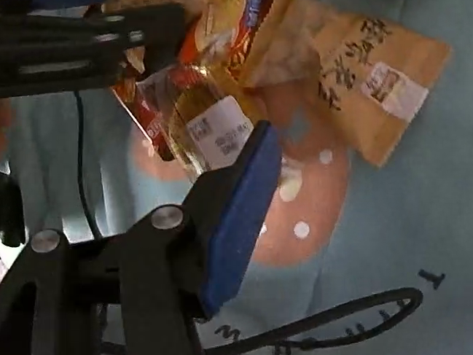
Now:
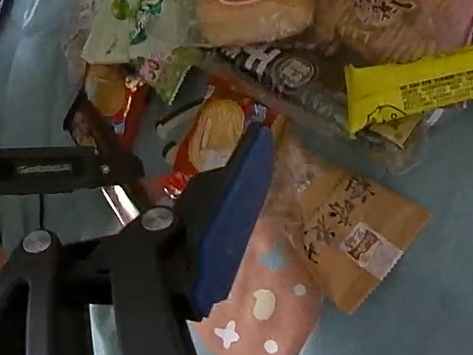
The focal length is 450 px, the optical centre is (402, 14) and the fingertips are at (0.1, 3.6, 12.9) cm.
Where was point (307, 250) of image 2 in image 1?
[328, 98]
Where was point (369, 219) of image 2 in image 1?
[389, 59]
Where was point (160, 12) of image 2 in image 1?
out of view
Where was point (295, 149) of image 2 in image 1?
[305, 3]
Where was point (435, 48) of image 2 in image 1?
out of view
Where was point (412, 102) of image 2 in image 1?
out of view
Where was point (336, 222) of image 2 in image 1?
[355, 62]
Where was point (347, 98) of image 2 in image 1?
out of view
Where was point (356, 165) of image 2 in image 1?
[369, 9]
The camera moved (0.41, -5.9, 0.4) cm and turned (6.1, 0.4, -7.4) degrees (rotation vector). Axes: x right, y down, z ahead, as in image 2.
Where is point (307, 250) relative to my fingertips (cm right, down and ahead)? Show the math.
In image 1: (328, 98)
Lens distortion: too large to triangulate
Depth by eye ~ 19.4 cm
Right of the camera ~ -4.6 cm
Down from the camera ~ 11.5 cm
Offset = (right, down, depth) - fingertips = (-4.6, 11.5, 19.4) - (0.1, 3.6, 12.9) = (-4.7, 7.9, 6.5) cm
Is that point where the fingertips would close? no
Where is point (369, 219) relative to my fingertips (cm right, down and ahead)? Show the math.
In image 1: (389, 59)
Lens distortion: too large to triangulate
Depth by eye ~ 20.8 cm
Right of the camera ~ -1.6 cm
Down from the camera ~ 10.2 cm
Offset = (right, down, depth) - fingertips = (-1.6, 10.2, 20.8) - (0.1, 3.6, 12.9) = (-1.7, 6.6, 7.9) cm
Is that point where the fingertips would close? no
